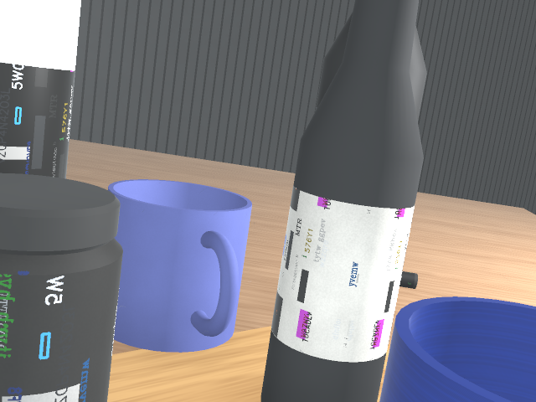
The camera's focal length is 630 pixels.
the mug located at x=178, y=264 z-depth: 35.9 centimeters
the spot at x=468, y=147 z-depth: 405.5 centimeters
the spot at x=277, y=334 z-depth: 31.1 centimeters
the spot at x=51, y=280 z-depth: 20.0 centimeters
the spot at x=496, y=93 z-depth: 407.2 centimeters
